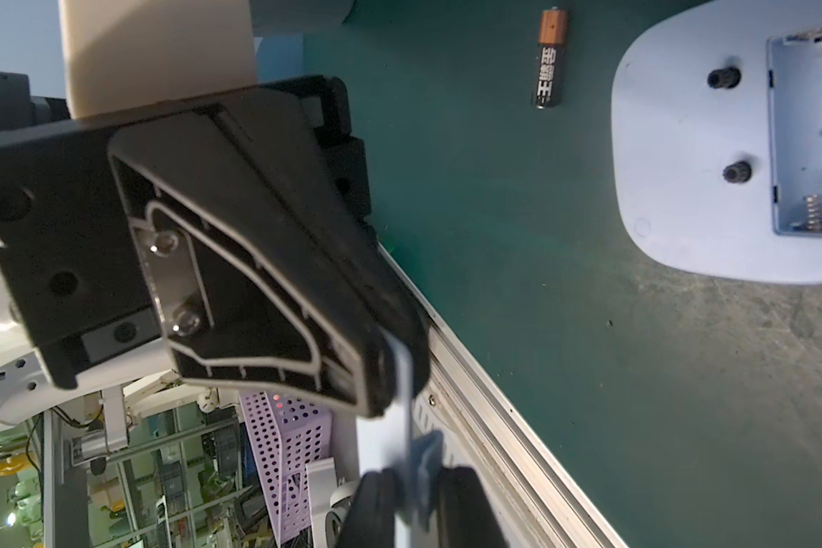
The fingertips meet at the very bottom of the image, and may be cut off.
(1) To get the battery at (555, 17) straight ahead of the gripper, up or down in its camera view?
Solution: Up.
(2) How far ahead of your fingertips is the battery, counting only the way the gripper faces?
Solution: ~21.1 centimetres.
(3) How far left or right should I steer the arm to line up with the battery?
Solution: Right by 7.4 centimetres.
